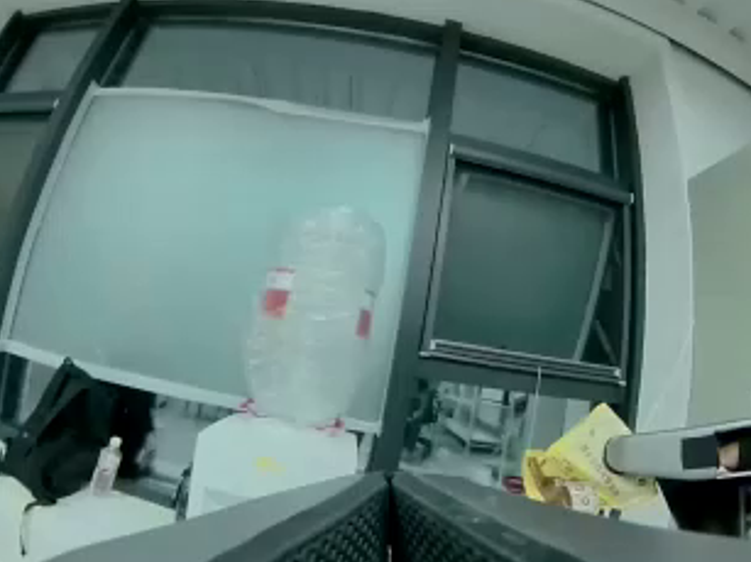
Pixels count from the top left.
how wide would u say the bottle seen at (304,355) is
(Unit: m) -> 0.250
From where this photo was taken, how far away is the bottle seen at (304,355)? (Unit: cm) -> 71.3
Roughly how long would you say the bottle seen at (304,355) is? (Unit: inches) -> 18.2
